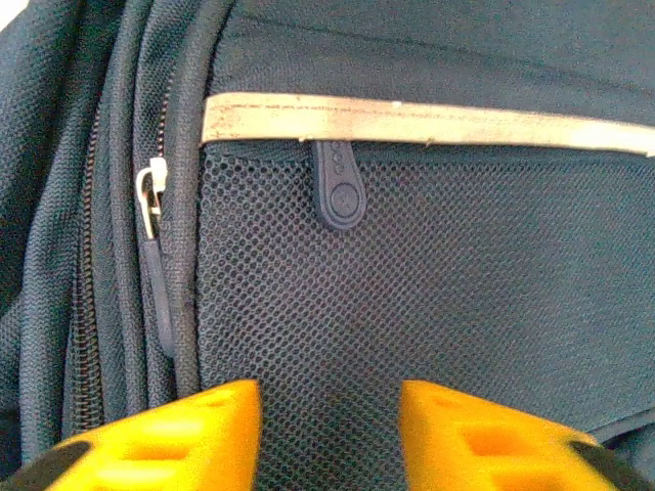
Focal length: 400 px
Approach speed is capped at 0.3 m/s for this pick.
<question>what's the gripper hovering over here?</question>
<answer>The front of a dark fabric bag, which fills most of the view.</answer>
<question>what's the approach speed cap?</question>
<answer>0.3 m/s</answer>
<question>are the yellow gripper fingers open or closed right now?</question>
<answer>Open, with a gap between them</answer>
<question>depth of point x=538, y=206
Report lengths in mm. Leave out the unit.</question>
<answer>131</answer>
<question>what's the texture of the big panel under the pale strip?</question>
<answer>It's a dark mesh with lots of tiny holes.</answer>
